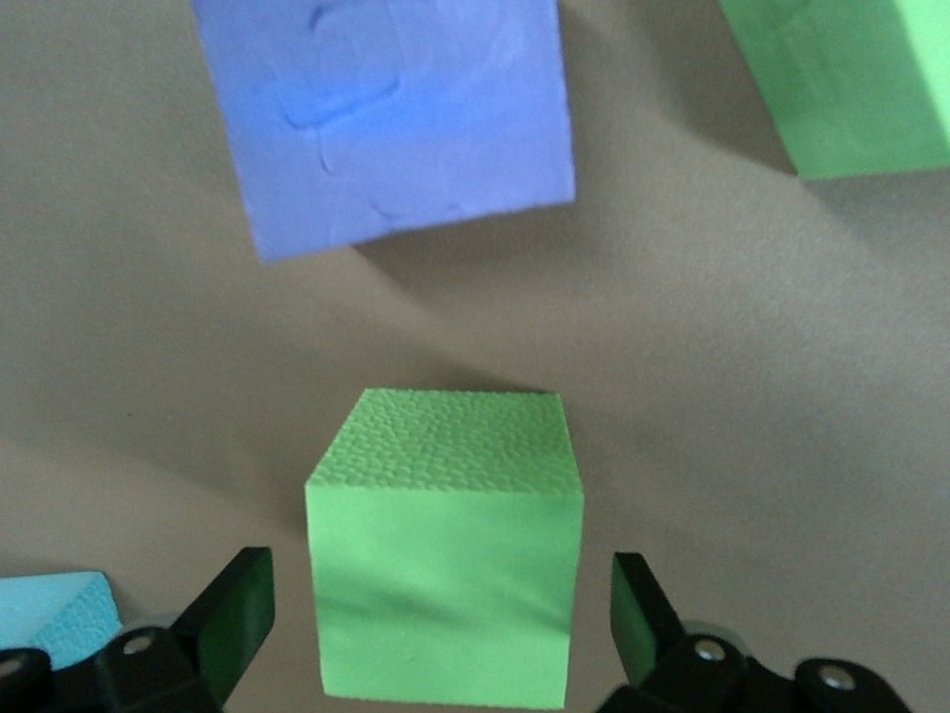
Question: In the image, which vertical direction moves the gripper away from the purple block @ <380, 118>?
Answer: down

Question: Relative to the green block @ <447, 496>, is the purple block @ <380, 118> up or down in the image?
Answer: up

